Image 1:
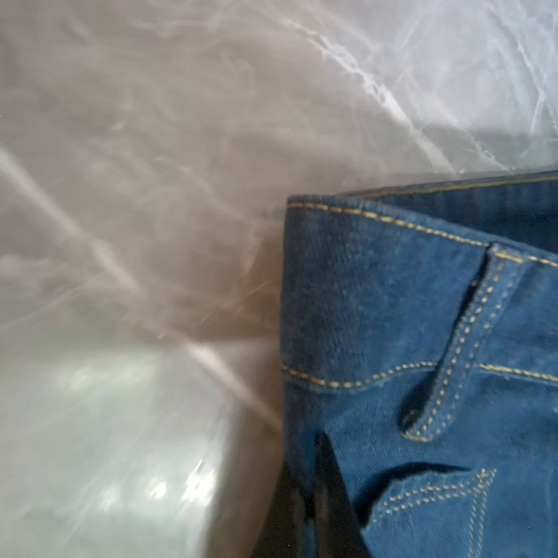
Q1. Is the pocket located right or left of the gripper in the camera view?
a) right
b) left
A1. a)

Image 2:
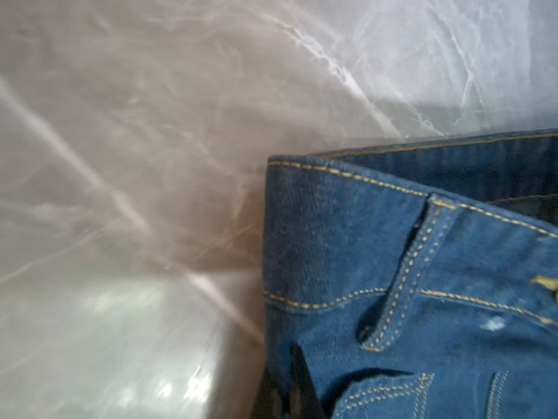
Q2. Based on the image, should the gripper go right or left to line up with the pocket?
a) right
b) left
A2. a)

